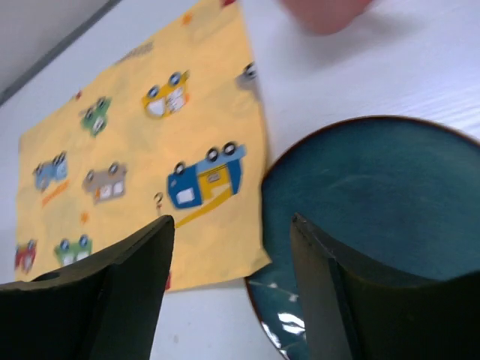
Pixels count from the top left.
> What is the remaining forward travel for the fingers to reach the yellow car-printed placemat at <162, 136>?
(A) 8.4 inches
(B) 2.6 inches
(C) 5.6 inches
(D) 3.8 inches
A
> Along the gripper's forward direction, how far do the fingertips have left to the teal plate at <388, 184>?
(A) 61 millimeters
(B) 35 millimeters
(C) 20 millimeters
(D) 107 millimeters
A
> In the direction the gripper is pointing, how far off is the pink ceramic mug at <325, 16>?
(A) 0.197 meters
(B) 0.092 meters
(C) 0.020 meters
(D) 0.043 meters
A
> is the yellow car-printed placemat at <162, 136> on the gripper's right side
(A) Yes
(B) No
B
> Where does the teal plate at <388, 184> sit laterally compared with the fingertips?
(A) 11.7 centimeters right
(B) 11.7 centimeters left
A
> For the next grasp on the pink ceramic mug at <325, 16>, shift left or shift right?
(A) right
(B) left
A
